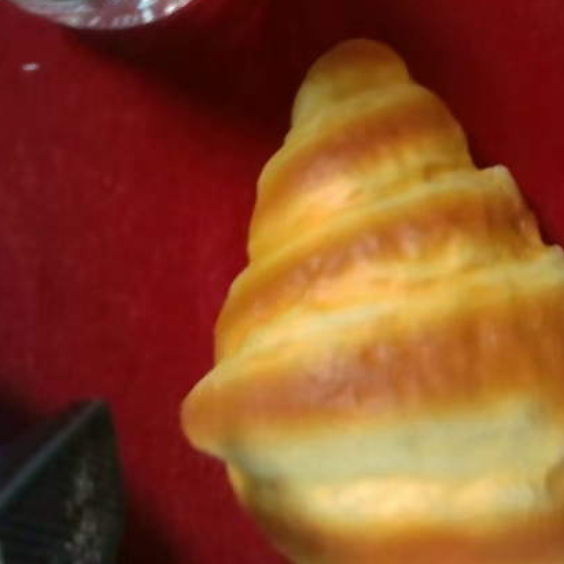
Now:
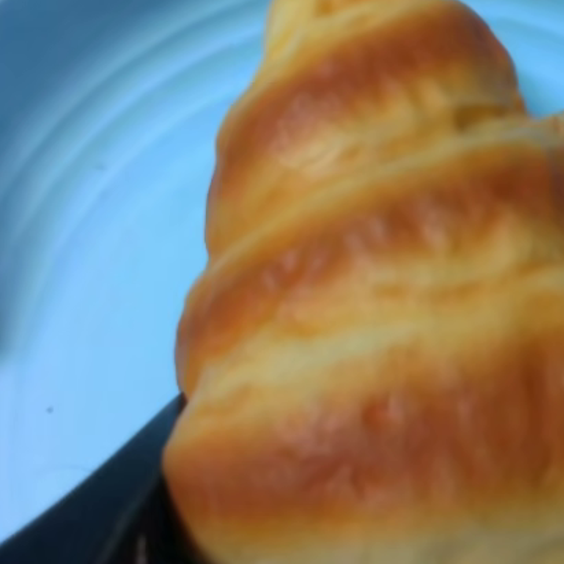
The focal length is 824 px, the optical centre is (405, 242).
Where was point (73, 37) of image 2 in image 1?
out of view
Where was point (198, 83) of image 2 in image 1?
out of view
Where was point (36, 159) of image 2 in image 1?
out of view
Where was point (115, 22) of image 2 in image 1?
out of view
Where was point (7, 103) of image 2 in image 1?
out of view
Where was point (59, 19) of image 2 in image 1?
out of view
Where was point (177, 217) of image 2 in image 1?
out of view
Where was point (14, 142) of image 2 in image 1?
out of view
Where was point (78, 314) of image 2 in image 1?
out of view
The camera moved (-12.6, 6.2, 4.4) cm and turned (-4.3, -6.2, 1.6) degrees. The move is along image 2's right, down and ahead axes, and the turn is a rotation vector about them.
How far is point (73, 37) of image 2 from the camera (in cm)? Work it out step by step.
Same point in image 1: out of view, so can't triangulate
Estimated depth ≈ 15.4 cm
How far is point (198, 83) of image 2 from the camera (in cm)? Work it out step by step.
Same point in image 1: out of view, so can't triangulate
Estimated depth ≈ 16.2 cm
